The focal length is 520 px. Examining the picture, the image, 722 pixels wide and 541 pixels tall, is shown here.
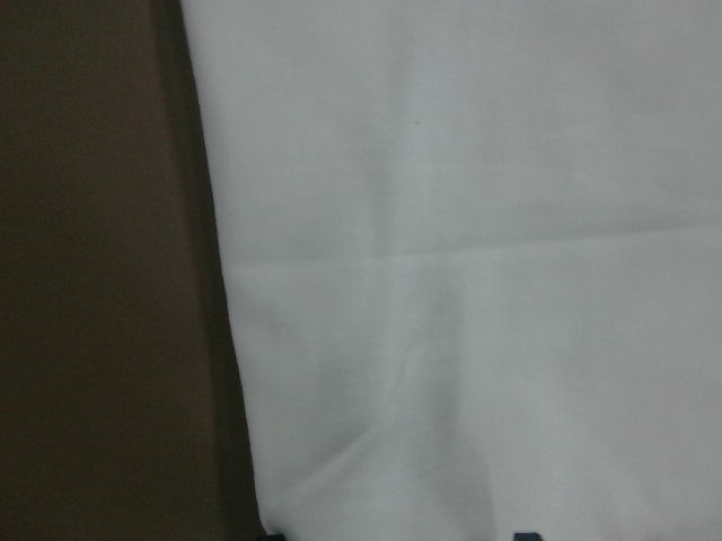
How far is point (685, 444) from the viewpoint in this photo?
0.194 meters

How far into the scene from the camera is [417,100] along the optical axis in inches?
6.20

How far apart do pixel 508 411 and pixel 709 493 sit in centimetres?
9.6

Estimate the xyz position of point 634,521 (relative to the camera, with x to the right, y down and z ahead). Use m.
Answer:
(0.099, 0.090, 0.189)

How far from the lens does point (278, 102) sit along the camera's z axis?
14.7 cm

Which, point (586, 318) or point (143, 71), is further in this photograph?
point (586, 318)

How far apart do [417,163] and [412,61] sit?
0.030m

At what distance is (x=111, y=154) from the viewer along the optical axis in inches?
5.38

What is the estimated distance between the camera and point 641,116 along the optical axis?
179mm

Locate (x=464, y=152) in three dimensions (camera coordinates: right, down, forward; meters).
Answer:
(0.032, -0.037, 0.163)

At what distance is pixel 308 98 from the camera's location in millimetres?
149

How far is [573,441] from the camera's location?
18.0 cm

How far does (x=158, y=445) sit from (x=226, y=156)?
0.082 m

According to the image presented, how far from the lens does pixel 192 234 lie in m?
0.143

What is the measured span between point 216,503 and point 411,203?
0.104 meters

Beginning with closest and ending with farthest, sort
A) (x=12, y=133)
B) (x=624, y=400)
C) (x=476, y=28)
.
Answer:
1. (x=12, y=133)
2. (x=476, y=28)
3. (x=624, y=400)

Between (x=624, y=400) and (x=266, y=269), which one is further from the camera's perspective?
(x=624, y=400)

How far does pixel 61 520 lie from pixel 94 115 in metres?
0.107

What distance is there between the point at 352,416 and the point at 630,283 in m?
0.107

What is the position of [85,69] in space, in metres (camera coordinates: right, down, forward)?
(-0.071, -0.052, 0.134)

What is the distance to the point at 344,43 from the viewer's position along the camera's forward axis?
0.492ft

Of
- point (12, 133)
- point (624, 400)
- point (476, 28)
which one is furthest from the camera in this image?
point (624, 400)
